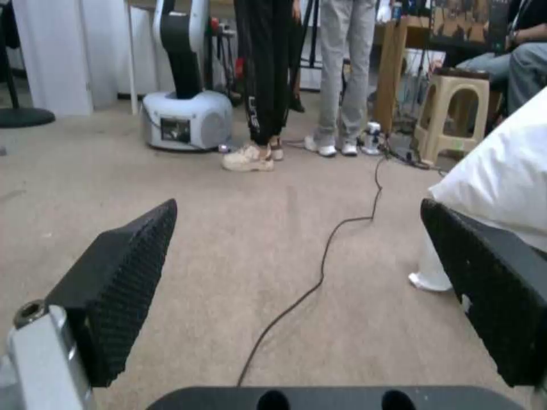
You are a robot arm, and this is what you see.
What's the depth of the spot at (x=493, y=154) in this frame?

Roughly 67.0 cm from the viewpoint.

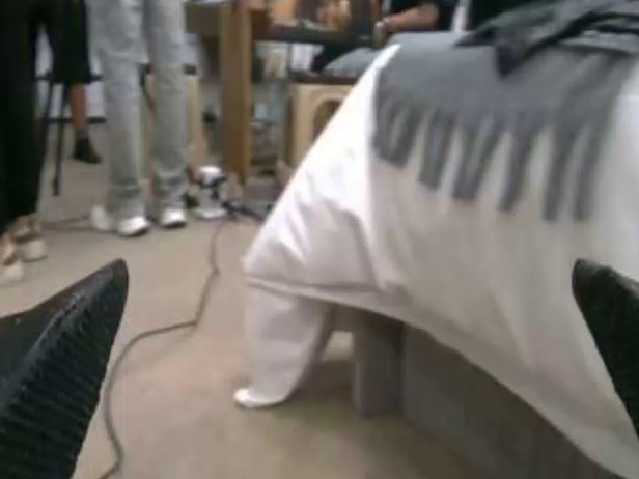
What's the depth of the spot at (x=203, y=253) in this frame?

Roughly 180.0 cm from the viewpoint.

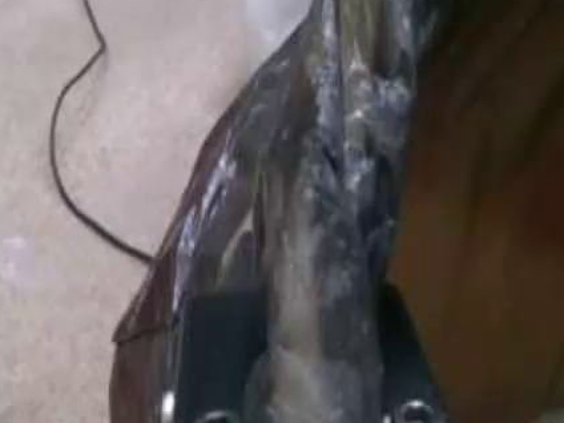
What's the depth of the spot at (x=103, y=43) in this frame?

Roughly 113.8 cm from the viewpoint.

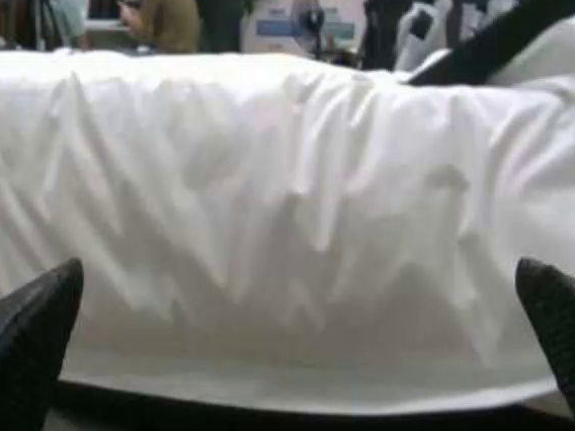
What's the depth of the spot at (x=571, y=65) in this frame?

Roughly 46.0 cm from the viewpoint.

